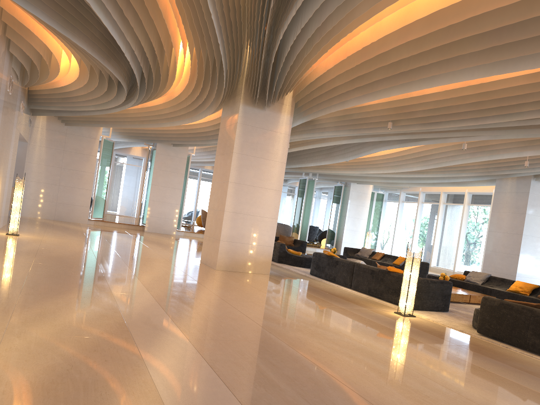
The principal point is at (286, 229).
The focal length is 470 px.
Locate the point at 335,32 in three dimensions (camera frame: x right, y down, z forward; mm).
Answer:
(673, -2683, 6366)

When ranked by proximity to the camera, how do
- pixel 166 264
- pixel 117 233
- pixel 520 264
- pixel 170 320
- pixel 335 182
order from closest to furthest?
pixel 170 320
pixel 166 264
pixel 520 264
pixel 117 233
pixel 335 182

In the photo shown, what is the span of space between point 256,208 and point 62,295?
17.2ft

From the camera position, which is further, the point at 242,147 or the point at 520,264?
the point at 520,264

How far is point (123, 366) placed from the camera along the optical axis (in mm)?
3457

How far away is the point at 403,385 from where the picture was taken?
3.98 meters

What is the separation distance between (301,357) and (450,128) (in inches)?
261

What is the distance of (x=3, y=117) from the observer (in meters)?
9.72

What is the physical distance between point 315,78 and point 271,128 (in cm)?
183

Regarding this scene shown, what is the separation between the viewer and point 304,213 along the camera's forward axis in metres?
22.5

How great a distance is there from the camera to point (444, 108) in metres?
8.80

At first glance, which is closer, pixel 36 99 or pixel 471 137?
pixel 471 137

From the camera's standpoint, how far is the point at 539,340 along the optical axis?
19.5 feet

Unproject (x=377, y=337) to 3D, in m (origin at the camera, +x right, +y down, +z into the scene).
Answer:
(1.11, 1.32, 5.68)

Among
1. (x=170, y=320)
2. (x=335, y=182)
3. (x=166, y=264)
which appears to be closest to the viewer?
(x=170, y=320)

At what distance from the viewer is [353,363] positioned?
444 cm

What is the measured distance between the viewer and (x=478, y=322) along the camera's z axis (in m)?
6.83

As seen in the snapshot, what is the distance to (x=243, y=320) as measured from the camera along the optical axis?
5.52 m

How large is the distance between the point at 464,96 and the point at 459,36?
274cm

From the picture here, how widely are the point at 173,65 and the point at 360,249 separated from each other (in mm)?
10006

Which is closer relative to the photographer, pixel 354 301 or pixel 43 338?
pixel 43 338

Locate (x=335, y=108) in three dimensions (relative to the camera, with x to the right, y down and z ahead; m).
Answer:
(0.97, -2.36, 9.14)

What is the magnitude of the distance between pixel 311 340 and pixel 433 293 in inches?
160
